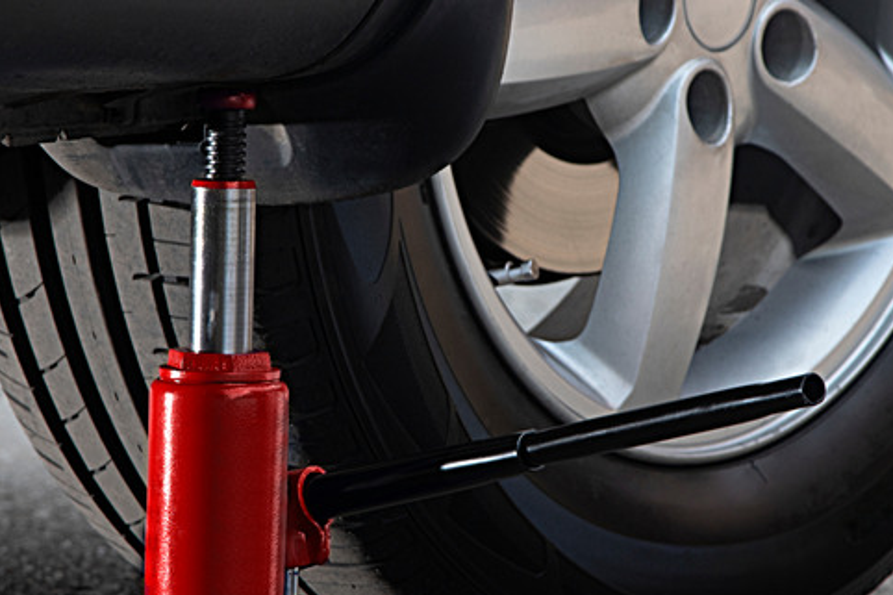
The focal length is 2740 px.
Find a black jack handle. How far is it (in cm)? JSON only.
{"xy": [547, 449], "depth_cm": 112.3}
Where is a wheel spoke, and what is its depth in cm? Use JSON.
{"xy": [656, 243], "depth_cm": 136.7}
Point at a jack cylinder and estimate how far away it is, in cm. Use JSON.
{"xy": [217, 529], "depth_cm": 110.7}
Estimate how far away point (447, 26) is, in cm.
104.8
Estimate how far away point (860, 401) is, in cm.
143.3
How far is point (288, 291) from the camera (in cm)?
120.0
